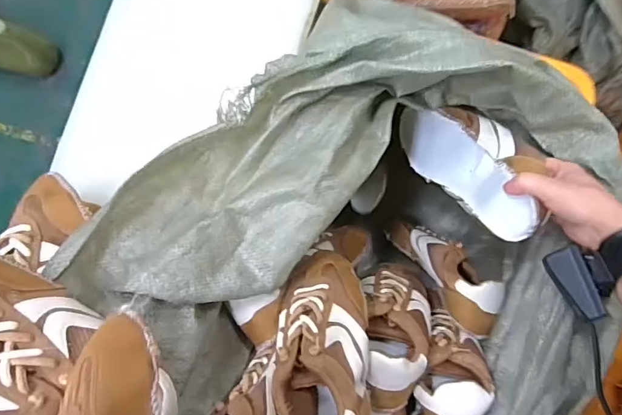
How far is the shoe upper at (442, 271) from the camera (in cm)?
62.7
